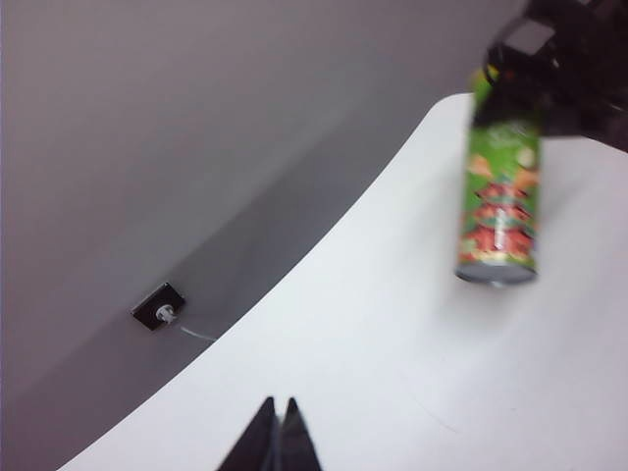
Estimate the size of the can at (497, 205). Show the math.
Real span: about 14.1 cm
Edges: (495, 285), (500, 121)
Apparent span = sqrt((500 - 495)^2 + (285 - 121)^2) = 164 px
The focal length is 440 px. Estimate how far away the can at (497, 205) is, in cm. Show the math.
Distance = focal length * real span / apparent span = 440 * 14.1 / 164 = 37.8 cm
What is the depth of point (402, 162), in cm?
57.2
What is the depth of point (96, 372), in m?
0.868
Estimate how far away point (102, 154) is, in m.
0.643
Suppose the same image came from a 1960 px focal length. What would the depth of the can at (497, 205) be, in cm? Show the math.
Distance = focal length * real span / apparent span = 1960 * 14.1 / 164 = 168.5 cm
